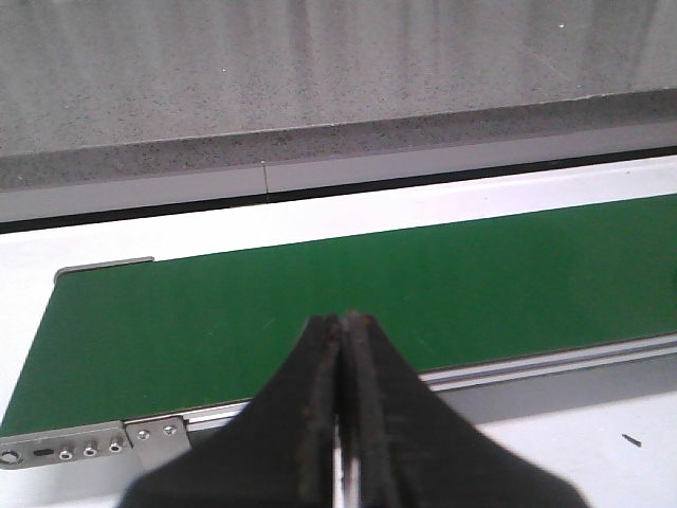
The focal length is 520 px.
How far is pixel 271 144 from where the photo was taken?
567mm

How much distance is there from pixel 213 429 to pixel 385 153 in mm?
375

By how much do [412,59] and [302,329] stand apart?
1.573 ft

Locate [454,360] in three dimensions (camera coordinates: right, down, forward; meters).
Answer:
(0.076, 0.085, 0.343)

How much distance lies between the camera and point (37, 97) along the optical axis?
0.641 metres

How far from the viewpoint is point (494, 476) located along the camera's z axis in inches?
2.41

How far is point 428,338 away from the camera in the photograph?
35.8 centimetres

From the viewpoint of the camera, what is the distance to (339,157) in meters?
0.595

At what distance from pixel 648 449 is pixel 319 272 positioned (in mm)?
264

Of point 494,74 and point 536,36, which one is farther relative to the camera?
point 536,36

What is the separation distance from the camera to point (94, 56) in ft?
2.480

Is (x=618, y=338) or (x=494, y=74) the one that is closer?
(x=618, y=338)

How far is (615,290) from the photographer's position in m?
0.387

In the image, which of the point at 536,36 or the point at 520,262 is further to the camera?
the point at 536,36

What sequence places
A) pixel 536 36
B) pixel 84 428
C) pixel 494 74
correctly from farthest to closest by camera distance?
pixel 536 36
pixel 494 74
pixel 84 428

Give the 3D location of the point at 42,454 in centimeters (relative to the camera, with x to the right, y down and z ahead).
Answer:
(-17.7, 13.4, 31.2)

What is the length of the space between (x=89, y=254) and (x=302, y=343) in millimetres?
516

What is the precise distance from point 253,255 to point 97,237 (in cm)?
23.7

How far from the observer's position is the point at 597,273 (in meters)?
0.402

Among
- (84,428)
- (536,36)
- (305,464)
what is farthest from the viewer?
(536,36)

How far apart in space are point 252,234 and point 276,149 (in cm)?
9.7

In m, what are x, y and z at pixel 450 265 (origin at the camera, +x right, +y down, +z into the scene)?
(0.089, 0.028, 0.418)

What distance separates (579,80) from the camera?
0.630m
